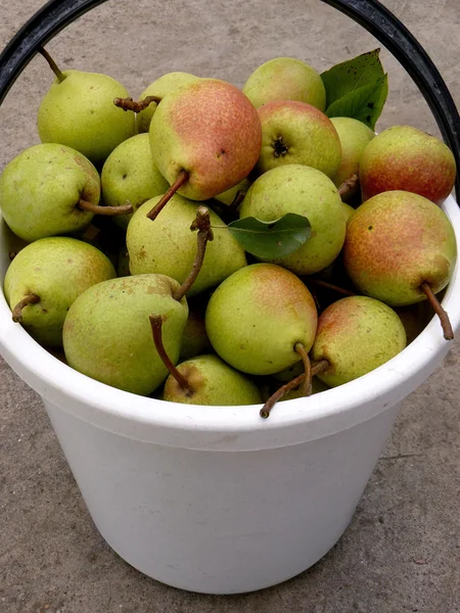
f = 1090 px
Input: If I'm looking through this camera, how far away is the pear stem at pixel (200, 249) in centimetres? Number only.
Output: 57.0
Input: depth of the pear with red cheek at pixel (401, 250)
[centimetres] Number only.
Output: 61.4
Input: Let me know the depth of the green pear at pixel (125, 331). [centimetres] Number only.
Output: 57.5
